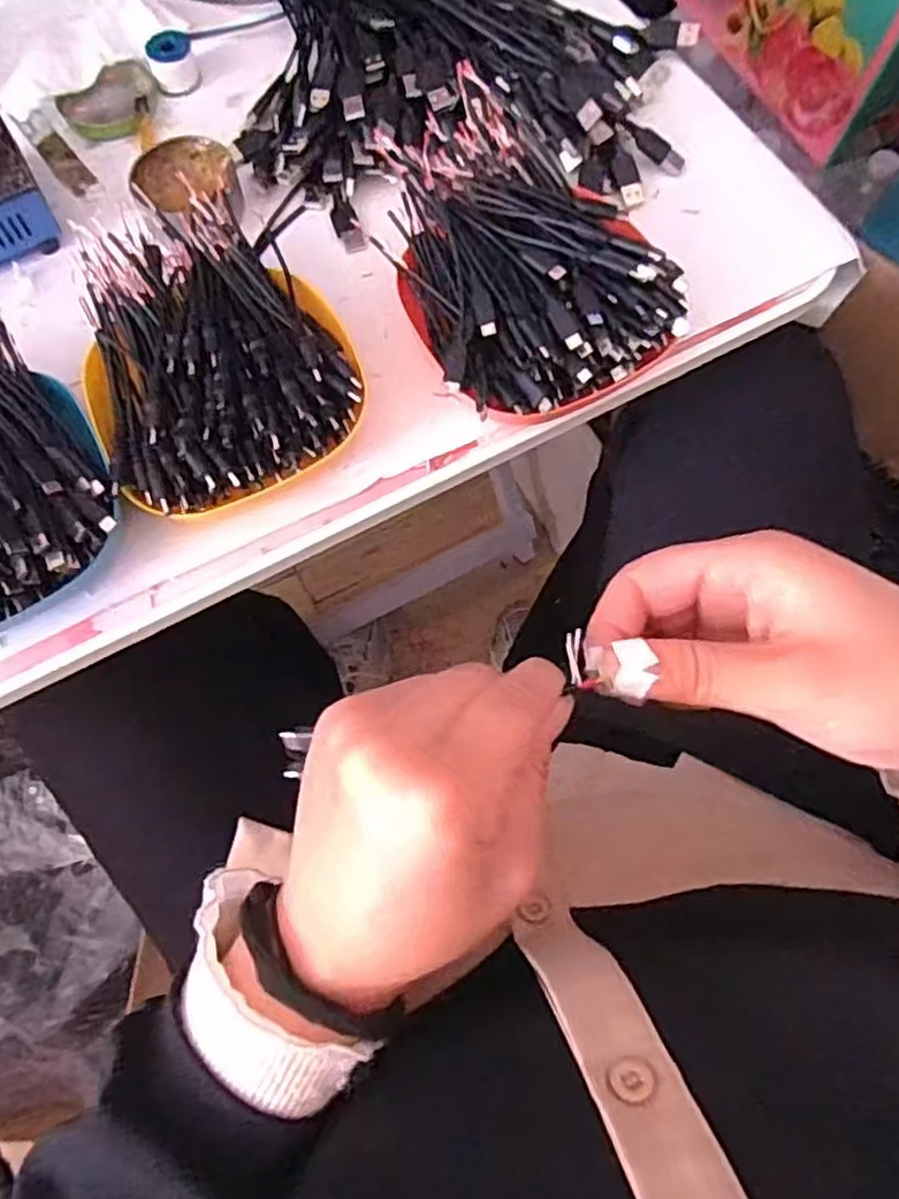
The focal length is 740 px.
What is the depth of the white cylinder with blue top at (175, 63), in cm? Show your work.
Endpoints: (163, 30), (181, 96)
Physical span: about 4.6 cm
Span in pixels = sqrt((181 - 163)^2 + (96 - 30)^2) = 68 px
Distance from the camera = focal length * physical span / span in pixels = 740 * 4.6 / 68 = 50.1 cm
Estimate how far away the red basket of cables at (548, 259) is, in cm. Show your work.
Endpoints: (373, 131), (626, 379)
Physical span: about 19.2 cm
Span in pixels = sqrt((626 - 373)^2 + (379 - 131)^2) = 354 px
Distance from the camera = focal length * physical span / span in pixels = 740 * 19.2 / 354 = 40.1 cm
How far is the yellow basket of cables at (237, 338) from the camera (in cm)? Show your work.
Endpoints: (190, 199), (285, 481)
Physical span: about 15.8 cm
Span in pixels = sqrt((285 - 190)^2 + (481 - 199)^2) = 298 px
Distance from the camera = focal length * physical span / span in pixels = 740 * 15.8 / 298 = 39.2 cm
